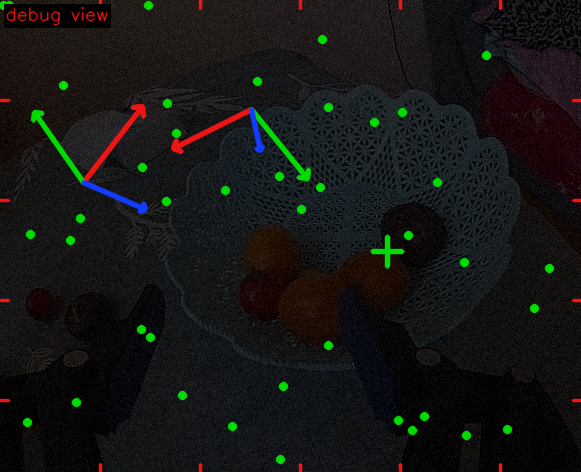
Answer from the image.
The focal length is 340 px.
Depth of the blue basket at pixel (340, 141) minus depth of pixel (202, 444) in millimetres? 116
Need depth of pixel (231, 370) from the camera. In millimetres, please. 188
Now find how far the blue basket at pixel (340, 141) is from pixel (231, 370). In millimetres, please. 191
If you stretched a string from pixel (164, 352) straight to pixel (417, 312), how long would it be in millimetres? 155
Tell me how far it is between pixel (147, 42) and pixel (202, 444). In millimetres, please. 1134
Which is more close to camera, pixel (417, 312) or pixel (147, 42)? pixel (417, 312)
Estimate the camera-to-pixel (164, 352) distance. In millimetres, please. 203
